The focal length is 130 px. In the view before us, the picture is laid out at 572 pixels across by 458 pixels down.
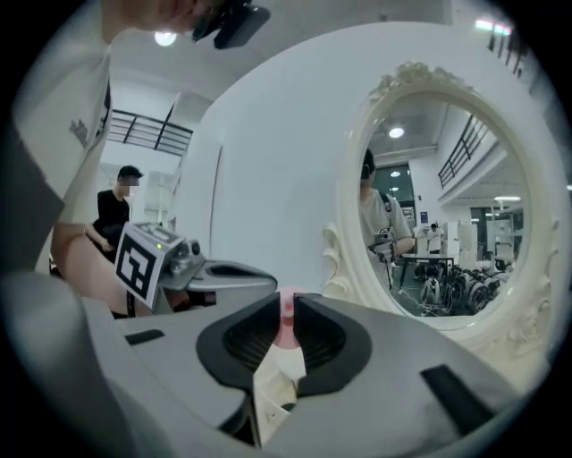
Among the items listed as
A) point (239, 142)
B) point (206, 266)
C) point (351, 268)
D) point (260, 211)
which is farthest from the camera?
point (239, 142)

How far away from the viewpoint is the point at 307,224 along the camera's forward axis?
0.41m

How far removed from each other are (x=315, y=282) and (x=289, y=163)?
1.369ft

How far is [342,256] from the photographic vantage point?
0.29m

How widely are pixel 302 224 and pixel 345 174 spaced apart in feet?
0.64

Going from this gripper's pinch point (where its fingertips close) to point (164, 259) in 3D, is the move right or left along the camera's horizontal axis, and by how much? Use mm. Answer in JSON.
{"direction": "left", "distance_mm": 113}

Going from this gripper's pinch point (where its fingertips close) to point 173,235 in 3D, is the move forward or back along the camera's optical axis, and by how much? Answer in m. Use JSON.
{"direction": "forward", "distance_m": 0.044}

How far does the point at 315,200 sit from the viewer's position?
397 millimetres

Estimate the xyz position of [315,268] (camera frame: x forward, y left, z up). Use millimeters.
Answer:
(383, -87, -129)

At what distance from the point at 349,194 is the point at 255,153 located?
1.786 feet

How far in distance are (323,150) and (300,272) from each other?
391 mm

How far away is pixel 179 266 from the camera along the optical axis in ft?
0.41

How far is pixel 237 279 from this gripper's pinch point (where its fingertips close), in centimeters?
6.8

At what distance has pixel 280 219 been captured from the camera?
0.49m

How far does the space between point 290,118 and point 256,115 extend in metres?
0.33

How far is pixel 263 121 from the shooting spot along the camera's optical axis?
61.8 centimetres

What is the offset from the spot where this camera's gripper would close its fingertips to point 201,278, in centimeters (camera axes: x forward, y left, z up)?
(2.6, 8.9, -0.8)

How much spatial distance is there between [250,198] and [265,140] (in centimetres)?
28.7

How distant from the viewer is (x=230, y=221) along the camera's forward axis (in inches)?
29.33

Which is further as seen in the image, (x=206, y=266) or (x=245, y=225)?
(x=245, y=225)

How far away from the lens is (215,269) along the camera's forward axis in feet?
0.56

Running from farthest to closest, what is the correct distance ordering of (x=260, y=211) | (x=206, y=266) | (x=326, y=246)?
(x=260, y=211) → (x=326, y=246) → (x=206, y=266)

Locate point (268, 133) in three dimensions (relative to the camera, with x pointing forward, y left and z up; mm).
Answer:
(574, 85, 438)

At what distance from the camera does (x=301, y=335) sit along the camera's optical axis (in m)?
0.09

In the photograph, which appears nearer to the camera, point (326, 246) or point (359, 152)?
point (359, 152)

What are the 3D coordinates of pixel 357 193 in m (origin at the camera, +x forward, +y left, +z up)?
(0.286, -0.162, 0.072)

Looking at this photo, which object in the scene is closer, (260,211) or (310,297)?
(310,297)
